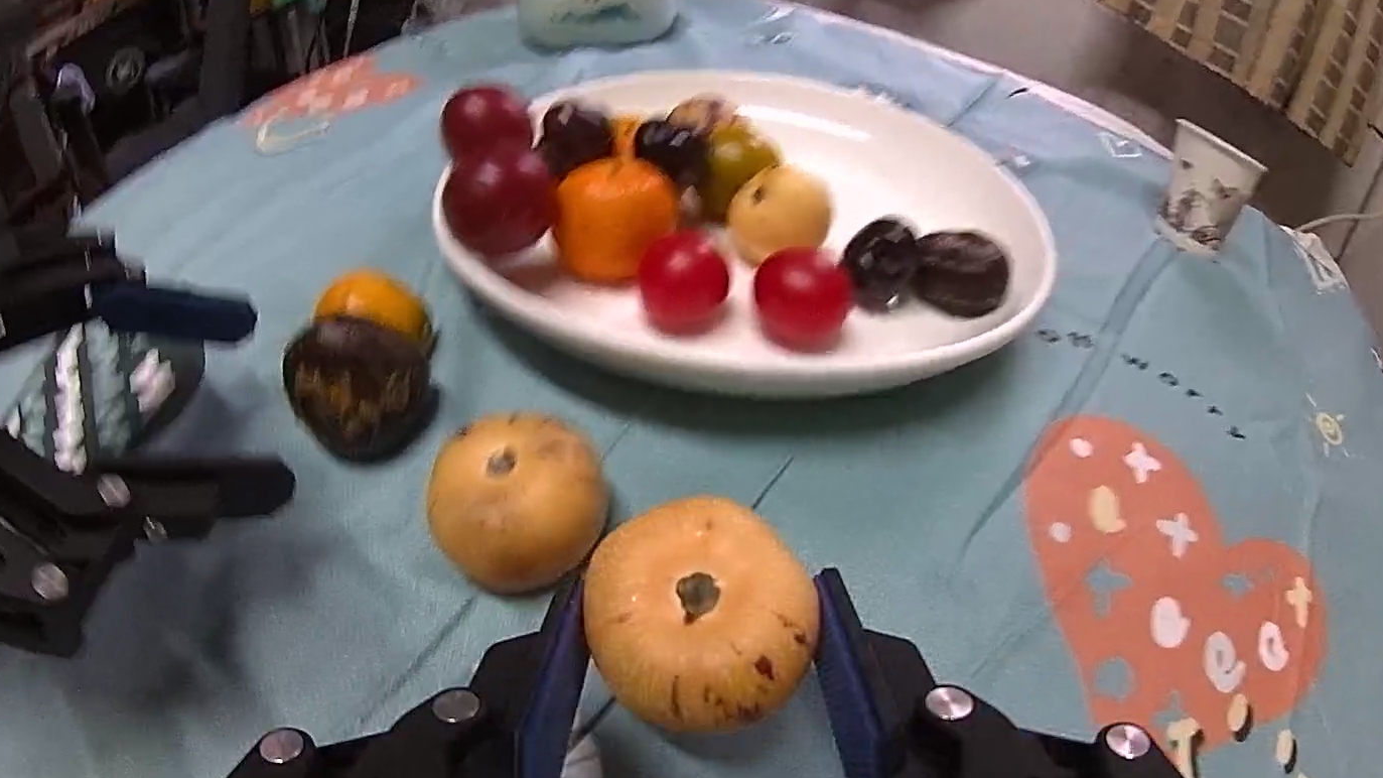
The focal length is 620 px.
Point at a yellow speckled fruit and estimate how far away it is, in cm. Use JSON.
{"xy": [515, 499], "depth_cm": 13.5}
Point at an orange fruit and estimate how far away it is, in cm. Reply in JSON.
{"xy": [372, 302], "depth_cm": 17.2}
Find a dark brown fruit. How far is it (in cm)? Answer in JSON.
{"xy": [359, 386], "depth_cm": 15.4}
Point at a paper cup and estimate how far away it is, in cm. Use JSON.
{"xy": [1208, 197], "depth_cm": 28.2}
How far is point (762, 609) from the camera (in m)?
0.101
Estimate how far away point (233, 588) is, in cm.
13.5
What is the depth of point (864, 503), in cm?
17.2
